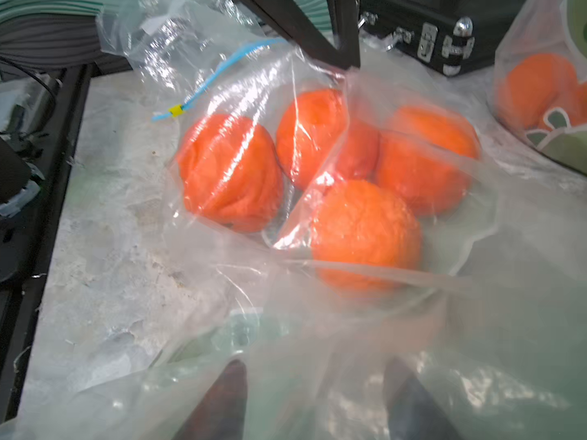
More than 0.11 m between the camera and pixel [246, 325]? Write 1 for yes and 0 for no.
1
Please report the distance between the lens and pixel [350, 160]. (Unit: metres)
0.163 m
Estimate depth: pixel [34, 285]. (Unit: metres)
0.216 m
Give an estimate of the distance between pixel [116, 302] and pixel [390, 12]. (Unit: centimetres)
51.6 cm
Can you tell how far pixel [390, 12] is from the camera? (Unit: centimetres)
43.1 cm
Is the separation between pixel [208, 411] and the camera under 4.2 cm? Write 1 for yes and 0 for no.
0
